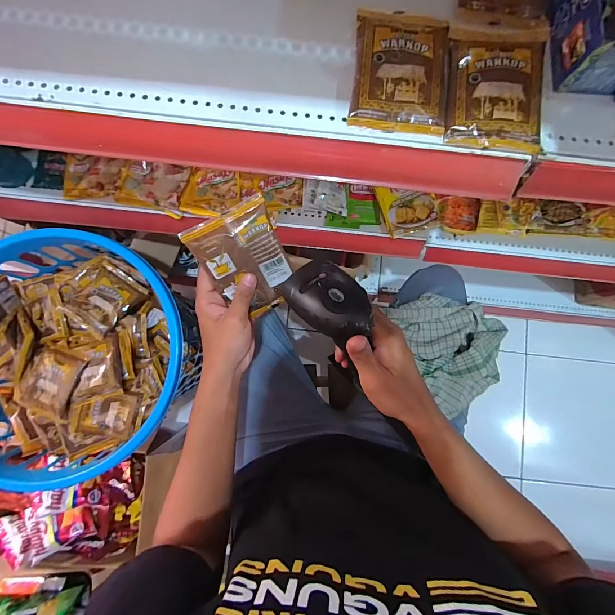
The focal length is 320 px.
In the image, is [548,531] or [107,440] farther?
[107,440]

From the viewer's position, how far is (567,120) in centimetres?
32.5

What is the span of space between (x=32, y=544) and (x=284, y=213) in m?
0.88

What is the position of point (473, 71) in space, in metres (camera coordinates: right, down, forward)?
(0.164, -0.233, 0.317)

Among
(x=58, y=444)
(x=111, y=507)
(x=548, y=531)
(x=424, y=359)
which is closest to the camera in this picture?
(x=548, y=531)

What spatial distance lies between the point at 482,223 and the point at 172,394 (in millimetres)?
636

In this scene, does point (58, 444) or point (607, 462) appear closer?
point (58, 444)

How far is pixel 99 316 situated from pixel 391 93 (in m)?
0.61

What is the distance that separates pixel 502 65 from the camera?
12.37 inches

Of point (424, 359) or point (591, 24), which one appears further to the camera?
point (424, 359)

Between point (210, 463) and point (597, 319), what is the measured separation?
1299mm

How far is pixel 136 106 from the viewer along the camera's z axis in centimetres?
32.0

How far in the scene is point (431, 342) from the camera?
1.748ft

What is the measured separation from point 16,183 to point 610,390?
67.05 inches

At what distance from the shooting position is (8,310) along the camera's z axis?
618 millimetres

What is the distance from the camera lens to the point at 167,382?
0.53m

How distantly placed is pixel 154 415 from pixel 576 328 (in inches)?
52.93

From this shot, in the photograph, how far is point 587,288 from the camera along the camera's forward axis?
0.95 metres

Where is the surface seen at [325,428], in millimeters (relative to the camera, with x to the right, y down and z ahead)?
(29, 197, 520)

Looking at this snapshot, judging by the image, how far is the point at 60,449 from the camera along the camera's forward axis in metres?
0.60

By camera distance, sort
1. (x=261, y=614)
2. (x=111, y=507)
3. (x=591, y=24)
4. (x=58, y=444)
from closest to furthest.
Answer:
1. (x=261, y=614)
2. (x=591, y=24)
3. (x=58, y=444)
4. (x=111, y=507)

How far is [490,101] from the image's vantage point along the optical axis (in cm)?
31.0

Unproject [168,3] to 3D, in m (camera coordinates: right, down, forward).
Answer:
(-0.188, -0.413, 0.435)
